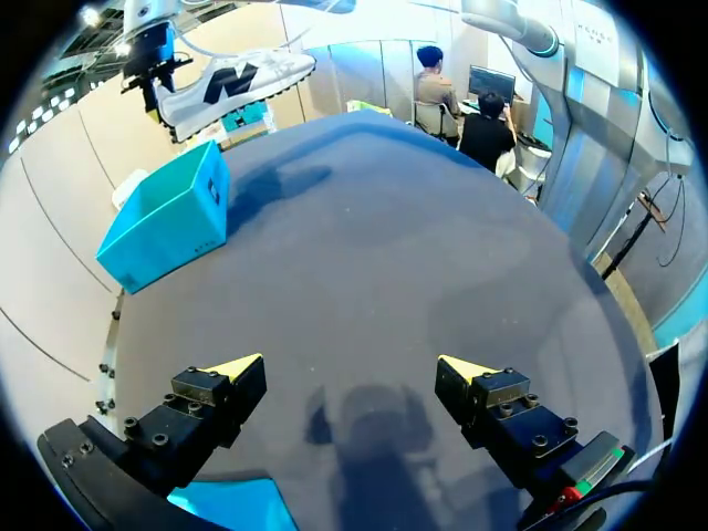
Need to know how much deeper the point at (415, 84) is than the shoebox at (167, 216). Answer in cm. A rough figure will do. I'd say 112 cm.
Find the depth of the point at (191, 121). Answer in cm. A rough figure will do. The point at (191, 121) sits about 25 cm away.
Camera distance of the point at (185, 134) in cm? A rough figure will do. 26 cm.
What's the straight distance from the point at (191, 121) over to the shoebox at (167, 216) in cm? A rough figure will do. approx 17 cm
Depth of the point at (440, 426) from the viewer in cm? A rough figure will do. I'd estimate 20 cm.
Which has the larger distance to the camera, the point at (423, 274) or the point at (324, 412)? It's the point at (423, 274).
Tell me how far into the scene the point at (179, 285) sits, measured from the camera. Answer in cm. A rough figure will do. Estimated at 36 cm.
From the point at (423, 274), how far is the point at (324, 412) in cm? A rough figure will do. That's roughly 22 cm.
